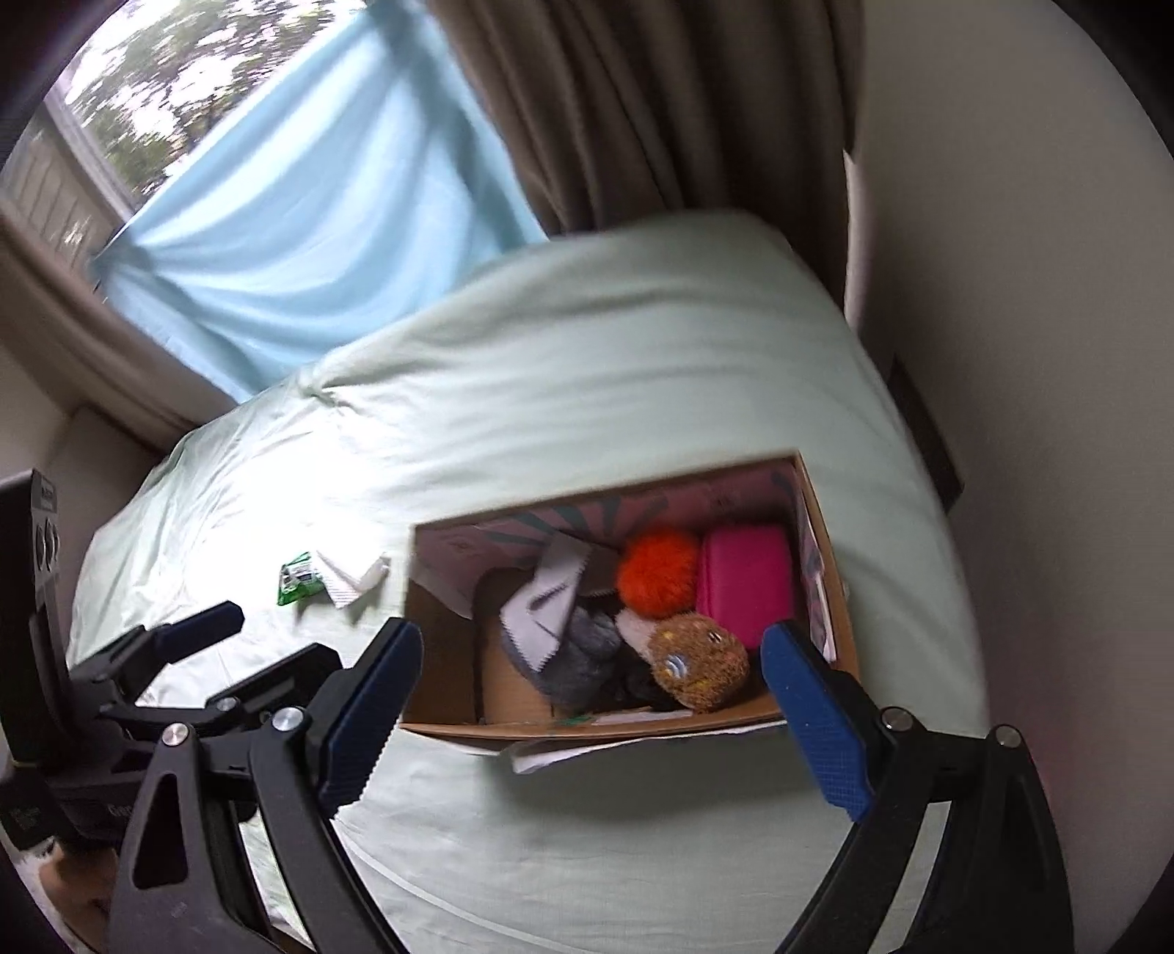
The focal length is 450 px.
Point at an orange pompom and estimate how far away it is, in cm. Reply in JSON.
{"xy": [657, 573], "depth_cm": 32.2}
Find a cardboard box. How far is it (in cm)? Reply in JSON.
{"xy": [441, 661], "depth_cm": 33.9}
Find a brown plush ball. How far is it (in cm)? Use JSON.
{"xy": [698, 661], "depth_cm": 25.7}
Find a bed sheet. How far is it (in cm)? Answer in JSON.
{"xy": [624, 353], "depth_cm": 50.2}
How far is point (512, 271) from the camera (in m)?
0.597
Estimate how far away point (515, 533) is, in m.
0.358
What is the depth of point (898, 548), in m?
0.303
